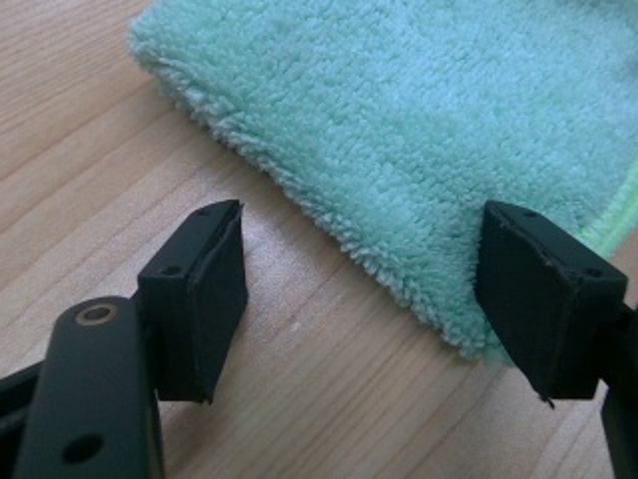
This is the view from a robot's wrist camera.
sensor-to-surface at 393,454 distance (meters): 0.098
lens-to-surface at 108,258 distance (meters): 0.107
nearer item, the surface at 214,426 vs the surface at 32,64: surface at 214,426
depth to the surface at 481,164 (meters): 0.097
